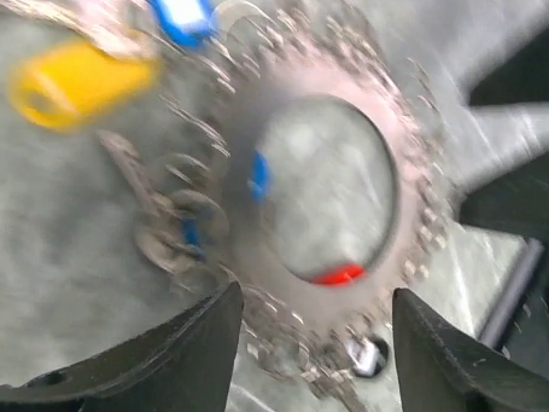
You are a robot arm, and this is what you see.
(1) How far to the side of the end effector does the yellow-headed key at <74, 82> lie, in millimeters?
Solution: It's 79 mm left.
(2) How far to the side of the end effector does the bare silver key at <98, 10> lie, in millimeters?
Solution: It's 74 mm left.
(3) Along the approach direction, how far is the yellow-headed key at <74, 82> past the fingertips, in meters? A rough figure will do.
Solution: 0.05 m.
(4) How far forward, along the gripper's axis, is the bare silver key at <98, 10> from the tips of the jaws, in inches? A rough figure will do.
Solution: 3 in from the fingertips.
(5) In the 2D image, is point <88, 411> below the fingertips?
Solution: Yes.
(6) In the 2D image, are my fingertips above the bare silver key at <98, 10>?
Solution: No.
